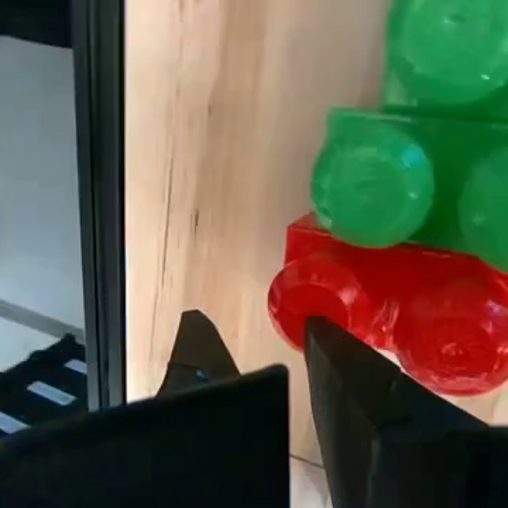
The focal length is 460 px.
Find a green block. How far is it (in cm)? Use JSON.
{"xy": [487, 189], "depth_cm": 8.9}
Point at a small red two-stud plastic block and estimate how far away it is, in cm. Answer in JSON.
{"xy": [419, 298], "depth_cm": 10.2}
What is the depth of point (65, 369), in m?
0.423
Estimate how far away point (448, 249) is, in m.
0.103
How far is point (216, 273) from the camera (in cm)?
16.3
